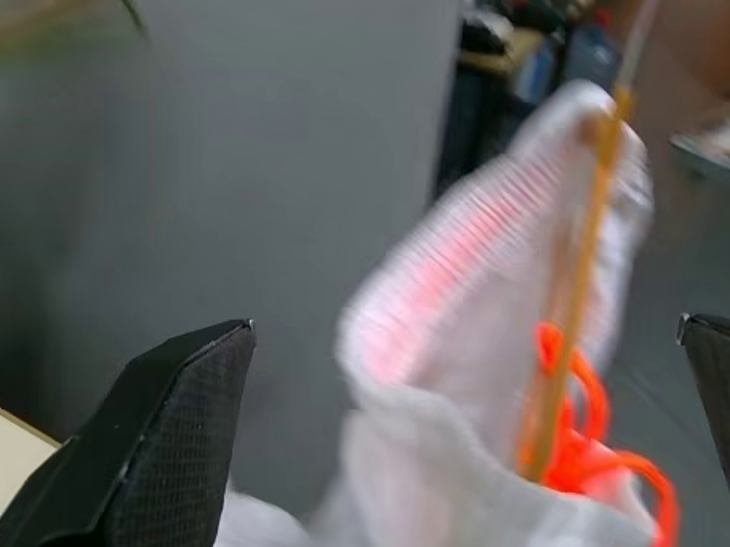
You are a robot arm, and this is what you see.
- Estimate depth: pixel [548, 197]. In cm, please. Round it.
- Roughly 19 centimeters
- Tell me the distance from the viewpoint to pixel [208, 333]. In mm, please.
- Roughly 95 millimeters
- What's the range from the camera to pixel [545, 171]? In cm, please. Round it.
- Roughly 19 centimeters
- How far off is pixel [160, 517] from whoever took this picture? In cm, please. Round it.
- Roughly 7 centimeters
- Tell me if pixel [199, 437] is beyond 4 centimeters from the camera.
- Yes
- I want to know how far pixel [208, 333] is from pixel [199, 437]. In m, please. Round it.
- Roughly 0.02 meters
